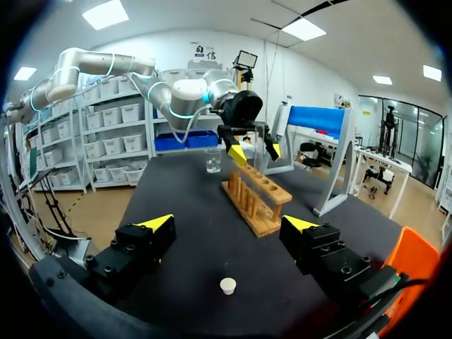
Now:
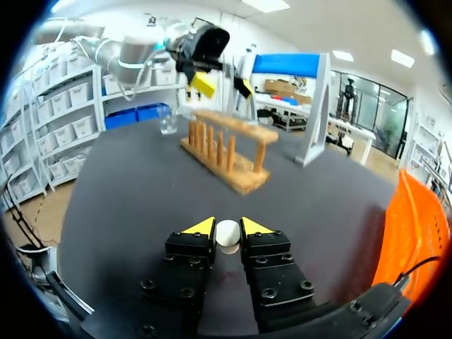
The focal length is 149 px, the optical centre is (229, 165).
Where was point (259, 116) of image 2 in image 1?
[304, 151]
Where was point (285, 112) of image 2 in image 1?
[329, 146]
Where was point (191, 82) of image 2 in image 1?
[228, 150]
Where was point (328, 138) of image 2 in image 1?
[369, 171]
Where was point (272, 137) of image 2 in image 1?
[286, 198]
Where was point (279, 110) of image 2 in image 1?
[323, 144]
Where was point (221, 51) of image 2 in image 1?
[256, 116]
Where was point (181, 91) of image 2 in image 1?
hidden
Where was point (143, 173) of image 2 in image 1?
[188, 208]
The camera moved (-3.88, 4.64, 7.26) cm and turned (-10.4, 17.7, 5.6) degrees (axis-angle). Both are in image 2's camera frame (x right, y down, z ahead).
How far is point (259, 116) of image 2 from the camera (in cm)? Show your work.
In image 1: (304, 151)
Lens distortion: too large to triangulate
Estimated depth ≈ 221.2 cm
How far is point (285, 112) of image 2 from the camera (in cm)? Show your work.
In image 1: (329, 146)
Lens distortion: too large to triangulate
Estimated depth ≈ 324.1 cm
